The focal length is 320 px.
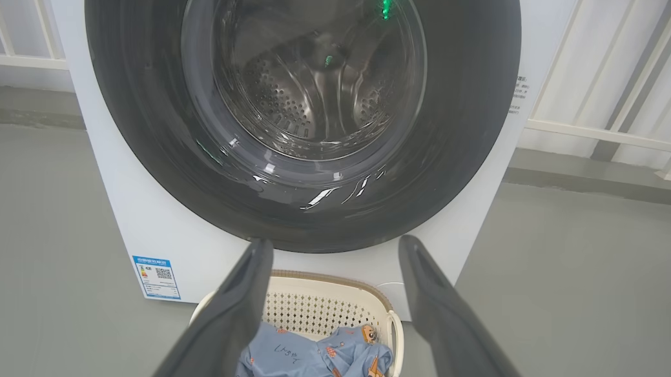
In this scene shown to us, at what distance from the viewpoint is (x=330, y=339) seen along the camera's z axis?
1.679 ft

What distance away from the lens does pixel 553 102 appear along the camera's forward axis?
3.977 ft

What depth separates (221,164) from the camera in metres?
0.43

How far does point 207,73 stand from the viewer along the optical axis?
1.327ft

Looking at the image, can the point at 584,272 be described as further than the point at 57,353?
Yes

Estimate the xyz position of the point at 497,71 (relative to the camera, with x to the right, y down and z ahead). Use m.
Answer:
(0.169, -0.122, 0.328)

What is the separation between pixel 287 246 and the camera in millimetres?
466

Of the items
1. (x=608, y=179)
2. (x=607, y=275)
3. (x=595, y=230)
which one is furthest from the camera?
(x=608, y=179)

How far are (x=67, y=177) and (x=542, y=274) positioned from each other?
4.348 ft

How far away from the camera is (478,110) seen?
0.35m

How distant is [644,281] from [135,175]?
1177 mm

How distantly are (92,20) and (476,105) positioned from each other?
41.4cm

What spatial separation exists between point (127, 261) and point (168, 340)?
0.780ft

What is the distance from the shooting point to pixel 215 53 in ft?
1.31

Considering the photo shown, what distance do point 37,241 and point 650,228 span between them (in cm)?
176.2

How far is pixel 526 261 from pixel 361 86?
27.13 inches

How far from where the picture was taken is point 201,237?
0.51 metres

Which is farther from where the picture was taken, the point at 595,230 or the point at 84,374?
the point at 595,230

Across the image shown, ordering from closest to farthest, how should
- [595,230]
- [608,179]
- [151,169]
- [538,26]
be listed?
[538,26] → [151,169] → [595,230] → [608,179]

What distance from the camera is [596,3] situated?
3.378 ft

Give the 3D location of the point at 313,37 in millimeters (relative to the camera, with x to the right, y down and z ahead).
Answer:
(-27, -188, 403)

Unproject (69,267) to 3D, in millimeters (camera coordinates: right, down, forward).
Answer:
(-543, 162, 657)

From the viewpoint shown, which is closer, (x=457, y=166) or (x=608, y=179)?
(x=457, y=166)
